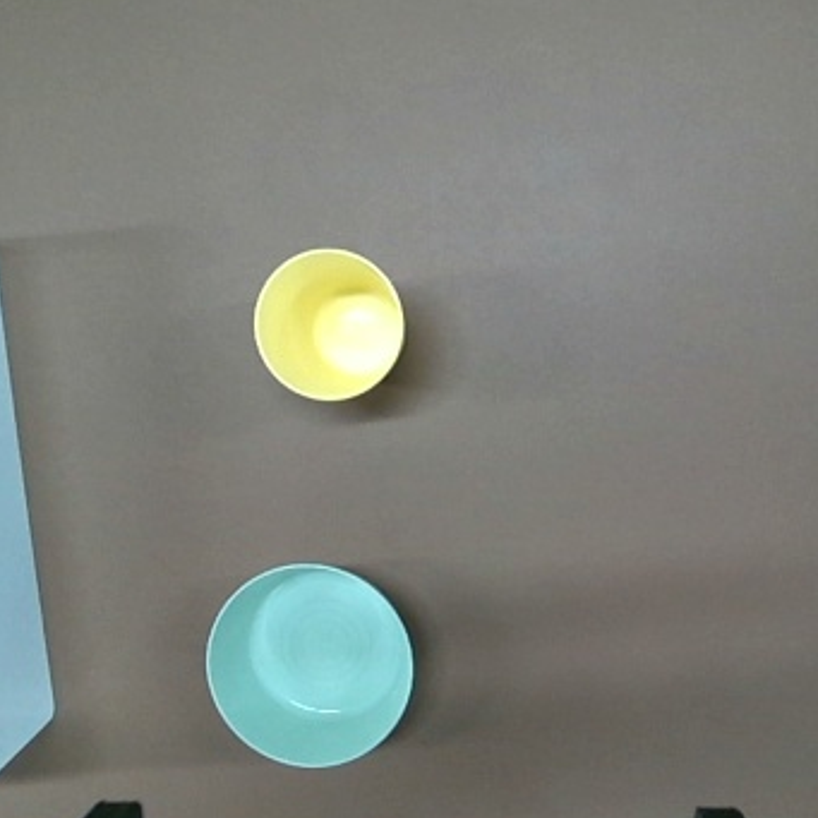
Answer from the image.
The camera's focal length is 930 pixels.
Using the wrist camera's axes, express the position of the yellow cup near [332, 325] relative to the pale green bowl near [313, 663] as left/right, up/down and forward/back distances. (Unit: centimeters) 1.6cm right; 20.5cm up; 2.7cm back.
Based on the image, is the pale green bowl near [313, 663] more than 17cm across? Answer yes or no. No.
